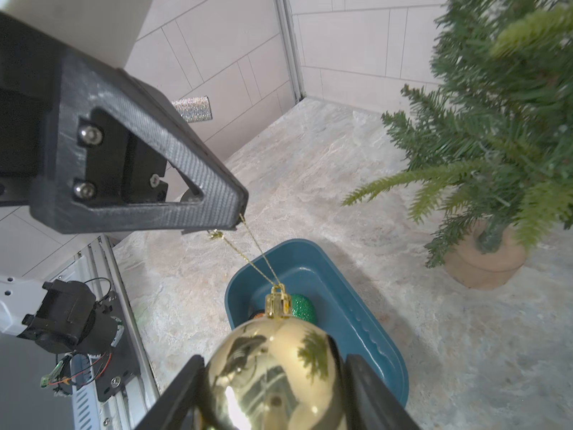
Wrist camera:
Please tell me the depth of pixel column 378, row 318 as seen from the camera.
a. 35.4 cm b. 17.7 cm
a
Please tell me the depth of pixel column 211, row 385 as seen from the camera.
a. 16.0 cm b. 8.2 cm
b
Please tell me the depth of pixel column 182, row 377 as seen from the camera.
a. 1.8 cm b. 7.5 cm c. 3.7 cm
b
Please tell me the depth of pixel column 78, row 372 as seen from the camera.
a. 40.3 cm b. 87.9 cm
a
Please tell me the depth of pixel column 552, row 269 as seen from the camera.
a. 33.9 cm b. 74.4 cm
a
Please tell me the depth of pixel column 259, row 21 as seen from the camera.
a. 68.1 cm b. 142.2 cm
a
